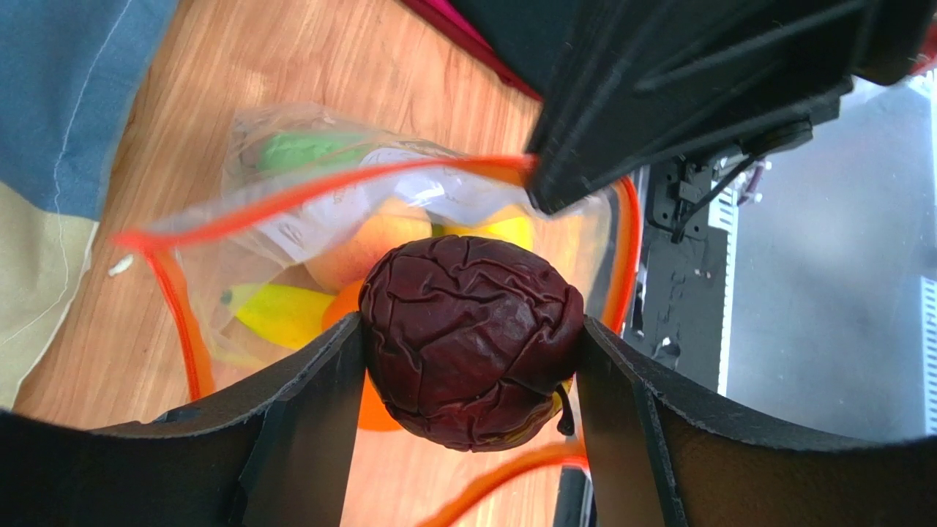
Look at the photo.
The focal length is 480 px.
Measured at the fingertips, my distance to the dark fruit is 0.029 m.
